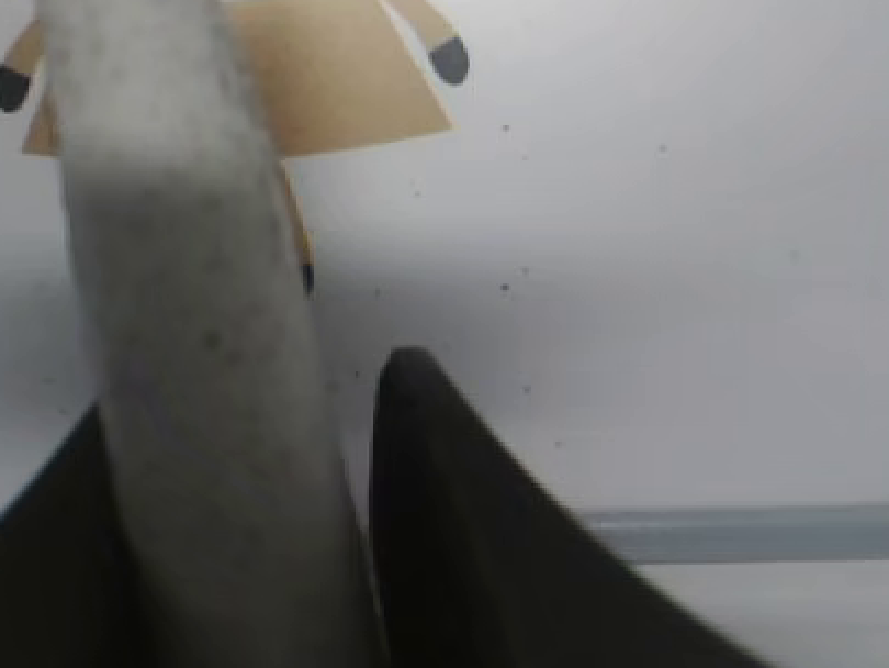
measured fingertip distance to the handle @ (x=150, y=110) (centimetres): 5
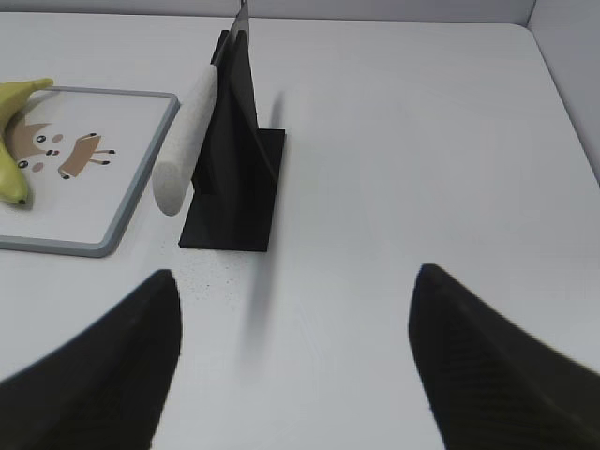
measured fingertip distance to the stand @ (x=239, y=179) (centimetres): 31
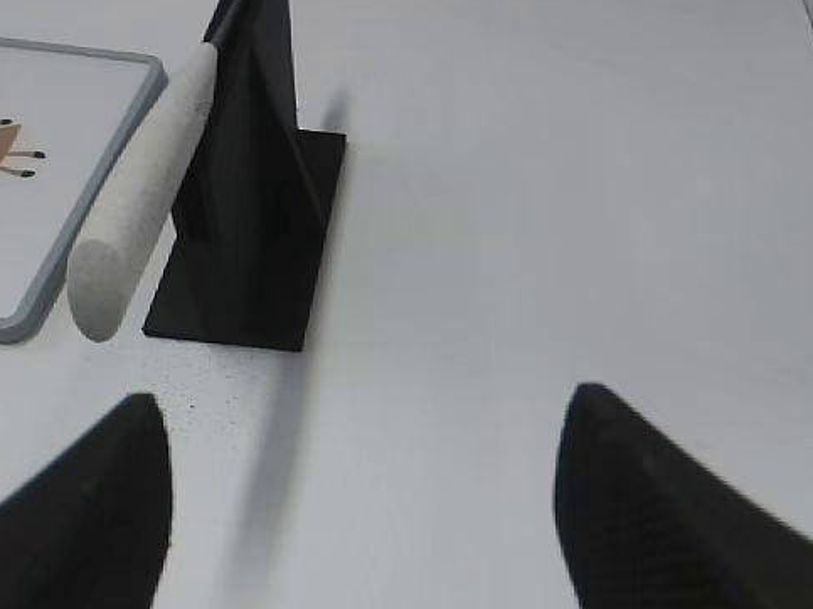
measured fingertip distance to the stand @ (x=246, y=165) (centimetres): 27
